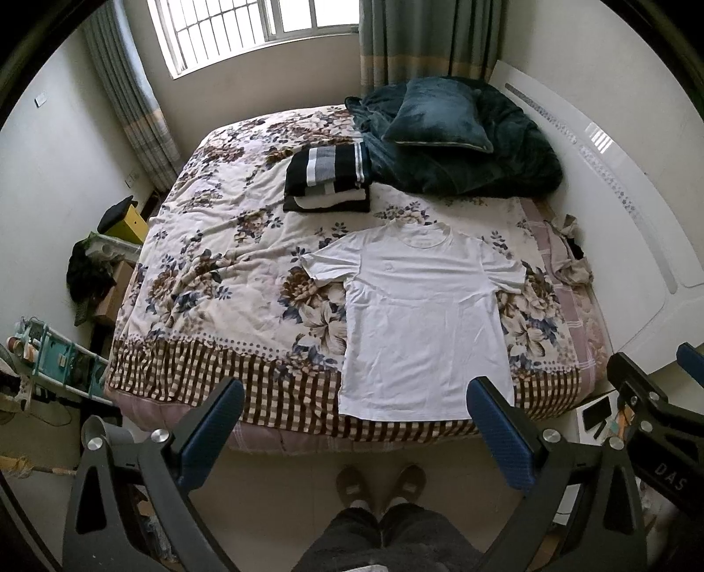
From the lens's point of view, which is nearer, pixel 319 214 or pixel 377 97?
pixel 319 214

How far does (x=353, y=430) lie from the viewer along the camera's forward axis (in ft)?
1.939

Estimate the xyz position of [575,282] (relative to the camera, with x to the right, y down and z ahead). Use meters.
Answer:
(0.823, -0.057, 0.744)

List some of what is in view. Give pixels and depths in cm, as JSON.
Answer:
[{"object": "crumpled beige garment", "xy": [569, 255], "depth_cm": 78.4}, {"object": "white short-sleeved T-shirt", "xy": [422, 317], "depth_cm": 72.0}, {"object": "floral bedspread", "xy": [211, 282], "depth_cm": 81.0}]

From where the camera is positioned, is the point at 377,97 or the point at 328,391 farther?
the point at 377,97

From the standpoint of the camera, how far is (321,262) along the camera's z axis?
2.705ft

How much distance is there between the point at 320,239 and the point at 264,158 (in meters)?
0.654

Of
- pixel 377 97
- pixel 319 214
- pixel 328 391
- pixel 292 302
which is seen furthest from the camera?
pixel 377 97

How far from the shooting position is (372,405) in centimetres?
60.5

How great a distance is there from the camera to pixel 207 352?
2.248 feet

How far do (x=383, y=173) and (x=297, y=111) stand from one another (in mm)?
949

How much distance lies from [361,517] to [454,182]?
46.34 inches

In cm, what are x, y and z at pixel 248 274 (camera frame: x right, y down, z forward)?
(-33.1, -7.5, 82.0)

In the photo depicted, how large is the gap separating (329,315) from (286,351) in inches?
6.04

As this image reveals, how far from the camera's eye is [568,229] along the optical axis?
80.0 centimetres

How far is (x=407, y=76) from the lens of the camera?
4.339 ft

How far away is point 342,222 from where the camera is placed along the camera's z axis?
2.978ft

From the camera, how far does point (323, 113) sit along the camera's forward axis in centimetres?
136.0
